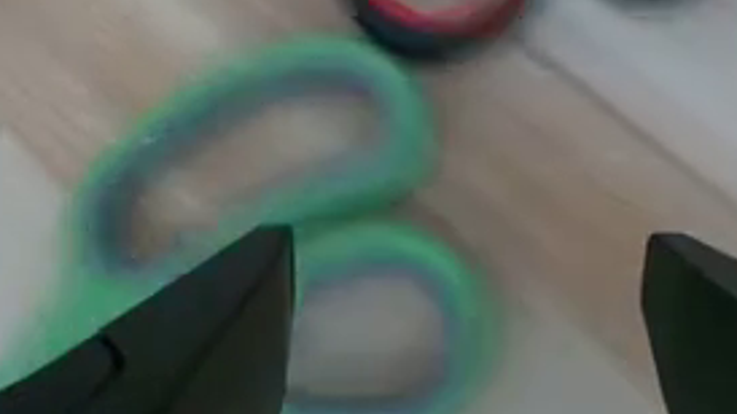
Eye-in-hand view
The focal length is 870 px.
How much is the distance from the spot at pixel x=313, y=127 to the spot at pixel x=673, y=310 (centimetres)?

8.7 cm

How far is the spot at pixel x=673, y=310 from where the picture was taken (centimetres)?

9.5 cm

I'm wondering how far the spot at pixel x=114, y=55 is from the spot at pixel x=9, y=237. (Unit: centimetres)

4.2 cm

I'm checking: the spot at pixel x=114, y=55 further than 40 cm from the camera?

No

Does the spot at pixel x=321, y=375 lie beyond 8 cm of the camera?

Yes

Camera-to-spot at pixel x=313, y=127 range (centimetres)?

16.7 cm

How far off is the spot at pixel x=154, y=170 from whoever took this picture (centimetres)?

17.1 cm

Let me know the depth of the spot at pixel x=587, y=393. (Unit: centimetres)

16.5 cm

